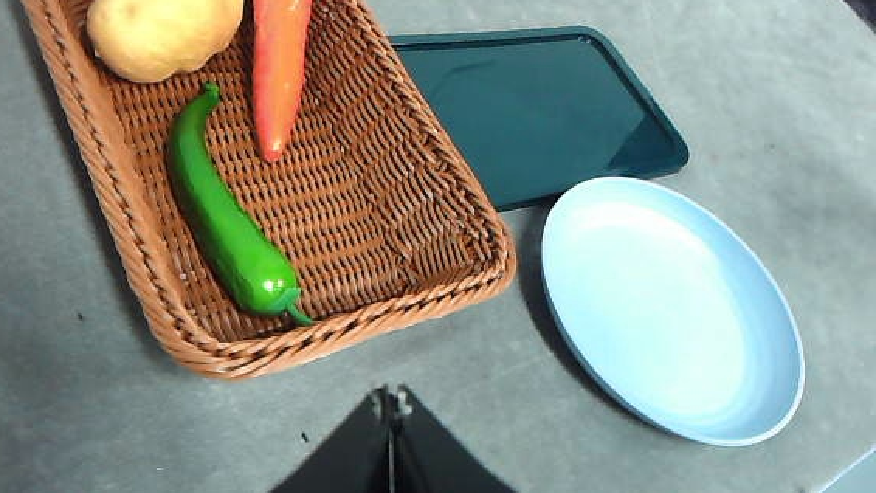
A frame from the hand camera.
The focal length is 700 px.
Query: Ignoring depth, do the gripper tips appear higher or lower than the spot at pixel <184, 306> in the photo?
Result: lower
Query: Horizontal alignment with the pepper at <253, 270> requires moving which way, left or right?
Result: left
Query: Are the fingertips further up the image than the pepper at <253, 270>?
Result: no
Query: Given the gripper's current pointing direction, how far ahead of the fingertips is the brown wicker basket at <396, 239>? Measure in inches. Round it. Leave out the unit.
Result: 11
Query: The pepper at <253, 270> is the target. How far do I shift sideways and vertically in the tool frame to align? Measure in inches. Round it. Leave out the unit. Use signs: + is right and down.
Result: [-3, 2]
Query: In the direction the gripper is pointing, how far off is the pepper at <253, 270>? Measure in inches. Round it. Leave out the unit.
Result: 8
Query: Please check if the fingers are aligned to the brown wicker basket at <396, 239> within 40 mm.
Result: no
